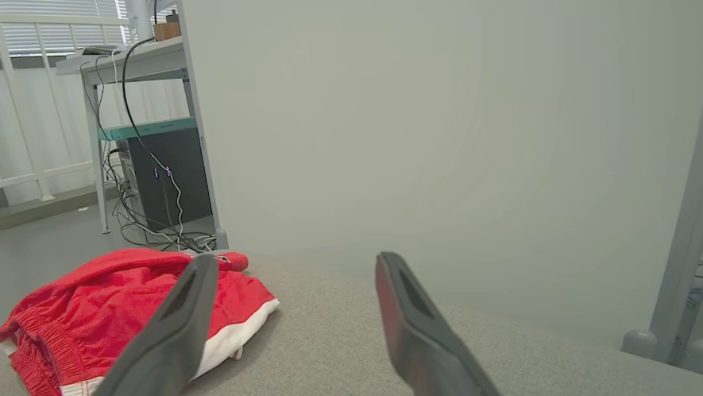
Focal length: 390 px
estimated 3D distance, the surface at (59, 121) to the surface at (36, 46): 0.5m.
estimated 3D distance, the surface at (43, 4) to the surface at (627, 38): 2.8m.
estimated 3D distance, the surface at (631, 82) to the surface at (338, 317): 0.5m.
the surface at (36, 46) distance from viewpoint: 2.1m.
the surface at (2, 173) camera depth: 2.1m.
more remote of the surface at (631, 82) and the surface at (43, 4): The surface at (43, 4).
measured depth of the surface at (627, 38): 0.5m.
